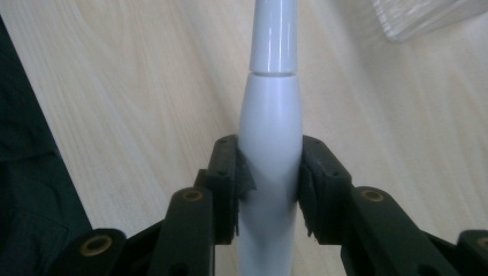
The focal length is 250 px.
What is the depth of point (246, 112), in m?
0.08
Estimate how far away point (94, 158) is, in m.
0.16
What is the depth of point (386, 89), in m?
0.16
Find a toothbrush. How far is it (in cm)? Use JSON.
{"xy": [269, 127], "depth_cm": 8.1}
